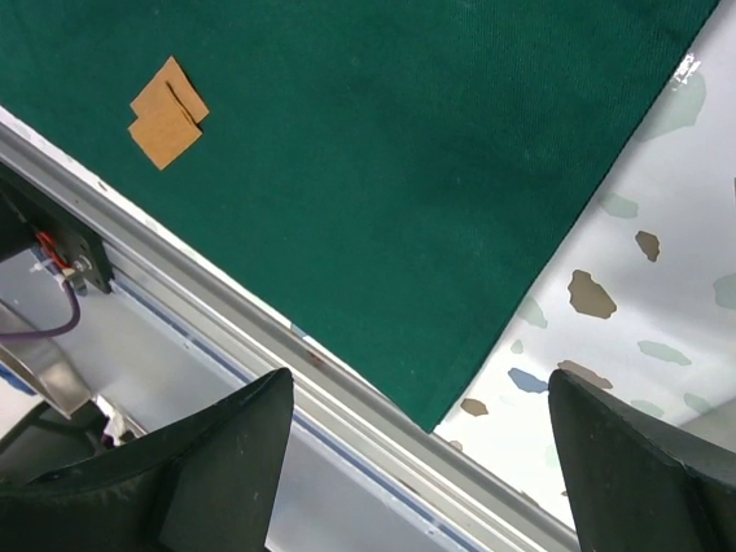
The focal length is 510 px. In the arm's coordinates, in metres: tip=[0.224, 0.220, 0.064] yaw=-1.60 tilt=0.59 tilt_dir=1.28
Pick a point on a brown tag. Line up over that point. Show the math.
Brown tag: pixel (166, 114)
Spot straight below the gripper: (502, 283)
Error right in the picture ≈ -0.176 m
Error up in the picture ≈ 0.027 m
Picture right, in the arm's axes = (cos(yaw), sin(yaw)) = (cos(-1.60), sin(-1.60)) = (-0.029, -1.000)
Picture up, in the arm's axes = (-sin(yaw), cos(yaw)) = (1.000, -0.029)
Move = error right × picture right + error up × picture up = -0.176 × (-0.029, -1.000) + 0.027 × (1.000, -0.029) = (0.032, 0.175) m
Target = tip + move = (0.224, 0.220) + (0.032, 0.175) = (0.256, 0.395) m
Distance to move = √(0.032² + 0.175²) = 0.178 m
Lined up to begin with (within 0.02 m)? 0.178 ≥ 0.02, so no
